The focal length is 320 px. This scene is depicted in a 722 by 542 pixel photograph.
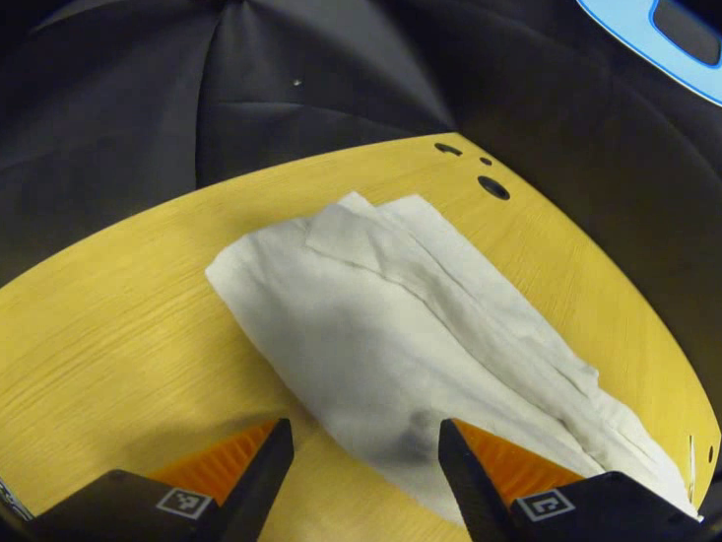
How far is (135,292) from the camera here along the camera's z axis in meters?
0.158

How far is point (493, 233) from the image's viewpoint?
1.057 feet

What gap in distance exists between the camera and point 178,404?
0.125 metres

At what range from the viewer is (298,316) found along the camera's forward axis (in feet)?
0.580

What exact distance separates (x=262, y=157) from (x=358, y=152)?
0.274 m

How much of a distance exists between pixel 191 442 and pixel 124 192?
533mm

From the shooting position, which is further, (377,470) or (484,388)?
(484,388)

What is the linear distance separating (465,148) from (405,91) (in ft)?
0.534

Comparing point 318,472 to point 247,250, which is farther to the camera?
point 247,250

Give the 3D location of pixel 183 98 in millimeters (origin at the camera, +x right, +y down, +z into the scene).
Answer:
(-288, -326, 380)

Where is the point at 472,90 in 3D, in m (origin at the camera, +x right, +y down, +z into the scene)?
(0.186, -0.356, 0.433)

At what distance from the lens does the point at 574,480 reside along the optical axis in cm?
6.3

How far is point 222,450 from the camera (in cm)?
9.4

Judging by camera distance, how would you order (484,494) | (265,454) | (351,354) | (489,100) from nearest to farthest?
1. (484,494)
2. (265,454)
3. (351,354)
4. (489,100)

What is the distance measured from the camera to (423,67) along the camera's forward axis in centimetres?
44.6

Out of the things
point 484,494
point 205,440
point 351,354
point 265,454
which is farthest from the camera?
point 351,354

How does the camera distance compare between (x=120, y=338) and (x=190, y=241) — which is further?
(x=190, y=241)

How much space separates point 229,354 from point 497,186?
1.388 ft

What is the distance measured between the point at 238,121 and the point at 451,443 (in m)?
0.580

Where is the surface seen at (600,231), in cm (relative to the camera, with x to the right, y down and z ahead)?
(39.8, -8.4, 41.3)

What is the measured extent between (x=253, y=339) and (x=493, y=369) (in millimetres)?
153

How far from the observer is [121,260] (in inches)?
6.60

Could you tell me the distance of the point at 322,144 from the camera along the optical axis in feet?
1.802
